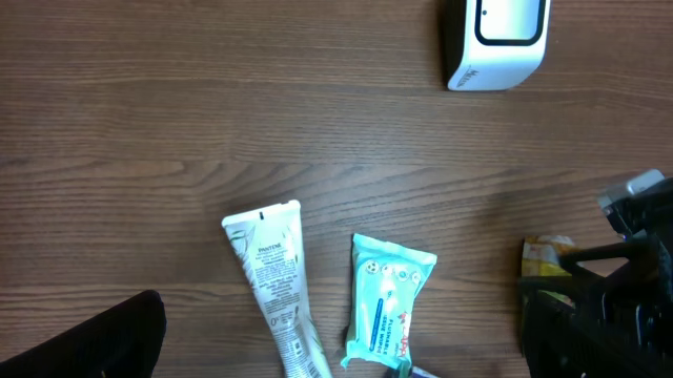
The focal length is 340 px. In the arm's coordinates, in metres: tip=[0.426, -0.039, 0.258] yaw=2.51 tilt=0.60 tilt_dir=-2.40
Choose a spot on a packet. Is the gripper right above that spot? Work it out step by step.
Packet: at (393, 267)
Spot straight below the gripper: (302, 256)
Error right in the picture ≈ 0.090 m
Error up in the picture ≈ -0.010 m
Picture right, in the arm's axes = (cos(yaw), sin(yaw)) = (cos(2.51), sin(2.51)) = (-0.807, 0.590)
Picture up, in the arm's axes = (-sin(yaw), cos(yaw)) = (-0.590, -0.807)
Move = error right · picture right + error up · picture up = 0.090 · (-0.807, 0.590) + (-0.010) · (-0.590, -0.807) = (-0.067, 0.061) m
Target = tip + move = (0.426, -0.039) + (-0.067, 0.061) = (0.359, 0.022) m
Distance to move = √((-0.067)² + 0.061²) = 0.091 m
Lined up (within 0.02 m)? 0.091 ≥ 0.02, so no
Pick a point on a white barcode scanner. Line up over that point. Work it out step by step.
White barcode scanner: at (494, 27)
Spot straight below the gripper: (302, 256)
Error right in the picture ≈ 0.181 m
Error up in the picture ≈ 0.227 m
Picture right, in the arm's axes = (cos(yaw), sin(yaw)) = (cos(2.51), sin(2.51)) = (-0.807, 0.590)
Picture up, in the arm's axes = (-sin(yaw), cos(yaw)) = (-0.590, -0.807)
Move = error right · picture right + error up · picture up = 0.181 · (-0.807, 0.590) + 0.227 · (-0.590, -0.807) = (-0.280, -0.076) m
Target = tip + move = (0.426, -0.039) + (-0.280, -0.076) = (0.146, -0.115) m
Distance to move = √((-0.280)² + (-0.076)²) = 0.290 m
Lined up already (within 0.02 m)? 0.290 ≥ 0.02, so no
